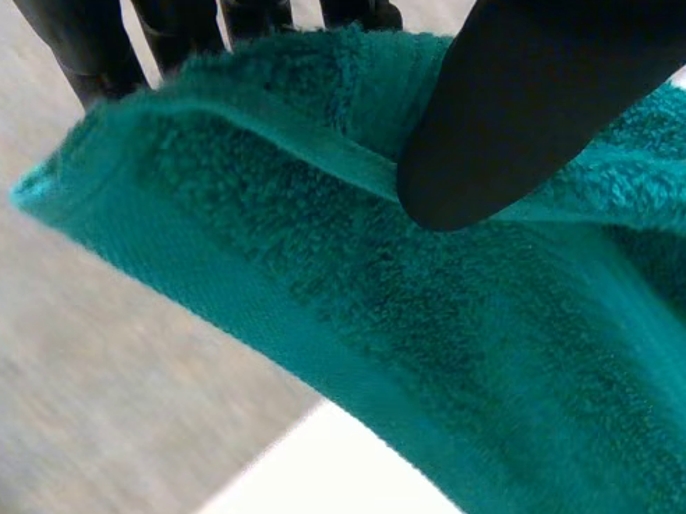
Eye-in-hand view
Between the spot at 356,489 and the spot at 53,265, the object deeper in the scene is the spot at 53,265.
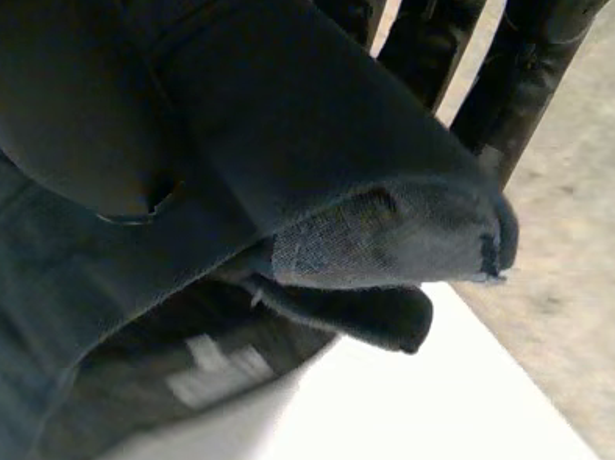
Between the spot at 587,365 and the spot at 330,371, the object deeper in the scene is the spot at 587,365.
